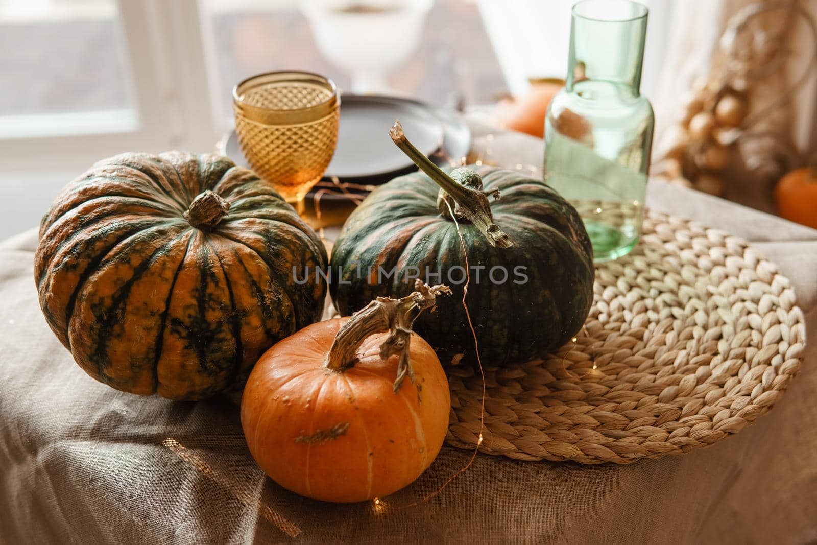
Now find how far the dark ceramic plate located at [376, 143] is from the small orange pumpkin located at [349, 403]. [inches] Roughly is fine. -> 17 in.
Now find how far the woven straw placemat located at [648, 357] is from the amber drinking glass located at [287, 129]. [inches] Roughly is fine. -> 13 in.
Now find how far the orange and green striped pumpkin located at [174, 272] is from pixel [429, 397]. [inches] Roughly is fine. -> 7 in.
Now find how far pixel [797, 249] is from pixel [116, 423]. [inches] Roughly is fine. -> 23 in.
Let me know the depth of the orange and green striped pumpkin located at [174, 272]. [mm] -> 769 mm.
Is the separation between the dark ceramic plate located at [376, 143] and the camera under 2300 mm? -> Yep.
